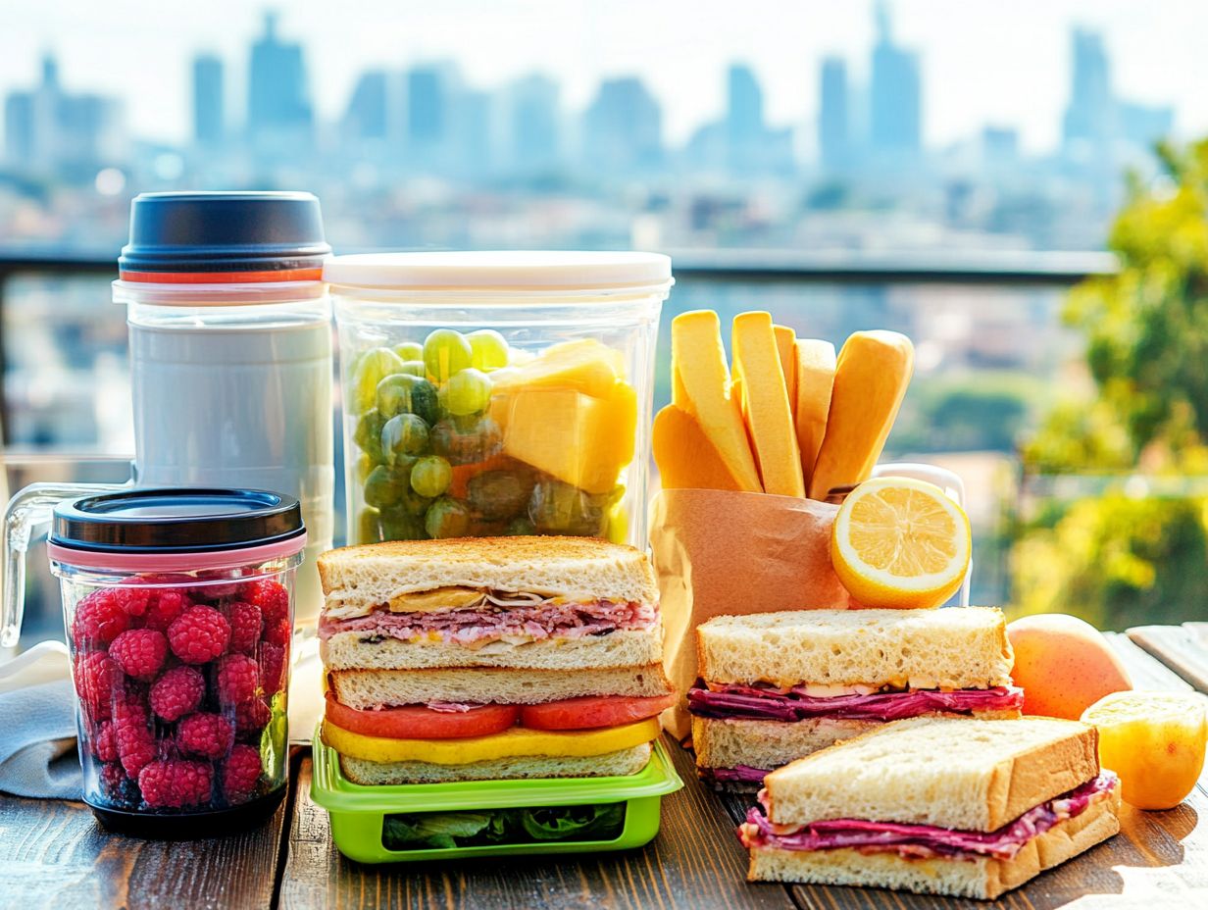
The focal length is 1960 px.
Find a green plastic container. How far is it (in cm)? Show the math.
Position in the image: (484, 794)
Endpoints: (311, 798), (680, 786)
Size in pixels = sqrt((680 - 311)^2 + (798 - 786)^2) = 369 px
Actual size ≈ 13.2 cm
Distance from the camera = focal length * actual size / size in pixels = 1960 * 13.2 / 369 = 70.1 cm
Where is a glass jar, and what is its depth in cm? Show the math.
Position in the image: (498, 391)
Endpoints: (343, 401), (652, 382)
Size in pixels = sqrt((652 - 343)^2 + (401 - 382)^2) = 310 px
Actual size ≈ 12.8 cm
Distance from the camera = focal length * actual size / size in pixels = 1960 * 12.8 / 310 = 80.9 cm
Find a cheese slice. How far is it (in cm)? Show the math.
Position in the image: (492, 744)
Endpoints: (327, 744), (656, 737)
Size in pixels = sqrt((656 - 327)^2 + (744 - 737)^2) = 329 px
Actual size ≈ 11.9 cm
Distance from the camera = focal length * actual size / size in pixels = 1960 * 11.9 / 329 = 70.9 cm
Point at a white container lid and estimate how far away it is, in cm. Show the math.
Position in the image: (501, 270)
Endpoints: (323, 270), (671, 270)
Size in pixels = 671 - 323 = 348 px
Actual size ≈ 14.0 cm
Distance from the camera = focal length * actual size / size in pixels = 1960 * 14.0 / 348 = 78.9 cm
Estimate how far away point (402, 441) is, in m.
0.805
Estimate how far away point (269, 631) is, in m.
0.721
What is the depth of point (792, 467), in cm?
82.6
